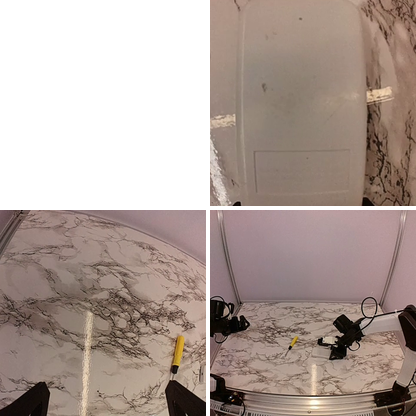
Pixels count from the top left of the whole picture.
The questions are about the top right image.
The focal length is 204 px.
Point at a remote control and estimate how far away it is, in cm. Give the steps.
Position in the image: (301, 115)
Endpoints: (237, 123), (366, 123)
Apparent size = 366 − 237 = 129 px
Real size ≈ 5.1 cm
Distance = focal length × real size ÷ apparent size = 204 × 5.1 ÷ 129 = 8.1 cm
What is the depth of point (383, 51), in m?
0.09
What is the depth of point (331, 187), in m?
0.08
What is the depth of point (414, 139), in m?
0.10
